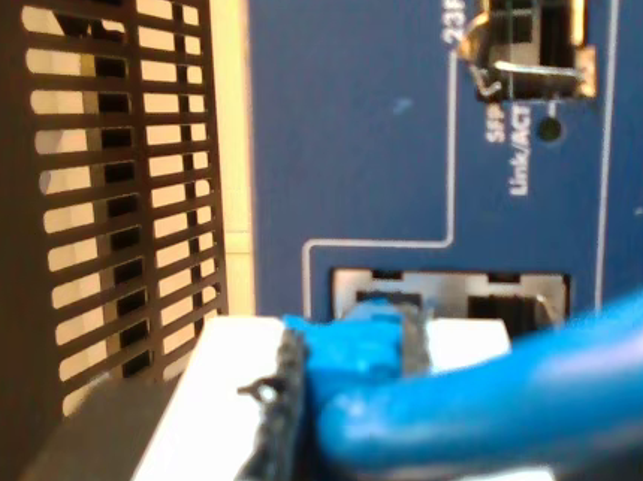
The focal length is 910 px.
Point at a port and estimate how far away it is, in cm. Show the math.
Pixel: (527, 51)
Opposite edges: (459, 48), (594, 48)
Size in the image = 594 - 459 = 135 px
Real size ≈ 1.3 cm
Distance = focal length * real size / size in the image = 910 * 1.3 / 135 = 8.8 cm
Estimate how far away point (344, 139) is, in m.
0.095
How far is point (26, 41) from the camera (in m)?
0.316
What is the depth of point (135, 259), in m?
0.402
